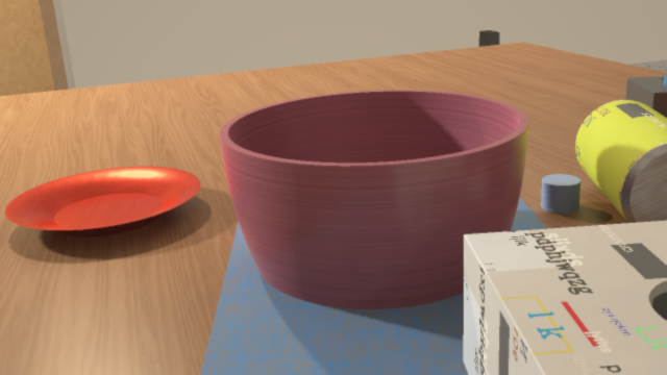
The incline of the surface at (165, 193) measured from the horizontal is 29°.
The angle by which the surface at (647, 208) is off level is 90°.
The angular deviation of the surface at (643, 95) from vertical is 1°.
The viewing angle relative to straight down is 71°.
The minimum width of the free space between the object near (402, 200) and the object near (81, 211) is 6.6 cm.
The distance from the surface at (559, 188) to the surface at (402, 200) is 19.0 cm.
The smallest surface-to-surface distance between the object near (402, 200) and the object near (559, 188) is 5.1 cm.
